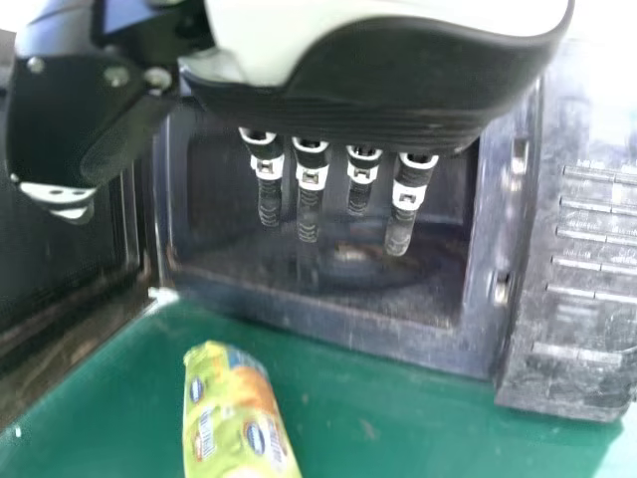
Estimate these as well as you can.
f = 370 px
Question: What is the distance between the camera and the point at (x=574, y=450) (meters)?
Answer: Around 0.182 m

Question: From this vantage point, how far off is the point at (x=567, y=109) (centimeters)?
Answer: Around 17.7 cm

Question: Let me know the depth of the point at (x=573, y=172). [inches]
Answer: Around 7.1 in

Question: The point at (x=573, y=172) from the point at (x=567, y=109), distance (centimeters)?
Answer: Around 3.7 cm

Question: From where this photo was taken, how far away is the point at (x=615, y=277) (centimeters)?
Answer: Around 17.6 cm

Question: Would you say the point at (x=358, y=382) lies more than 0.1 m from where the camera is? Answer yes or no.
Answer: Yes

